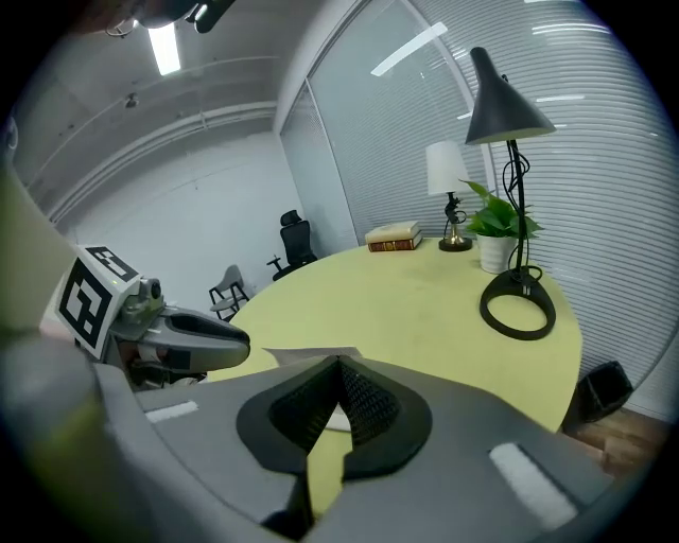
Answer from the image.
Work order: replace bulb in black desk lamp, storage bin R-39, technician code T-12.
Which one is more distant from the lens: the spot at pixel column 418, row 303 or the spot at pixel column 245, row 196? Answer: the spot at pixel column 245, row 196
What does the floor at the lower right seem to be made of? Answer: Wood or wood-look planks
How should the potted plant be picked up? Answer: Grip it gently by the sides of its pot and keep it upright, without squeezing the leaves.
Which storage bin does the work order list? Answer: R-39
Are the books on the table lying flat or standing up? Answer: Lying flat, stacked
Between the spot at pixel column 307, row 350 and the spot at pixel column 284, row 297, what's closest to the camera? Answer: the spot at pixel column 307, row 350
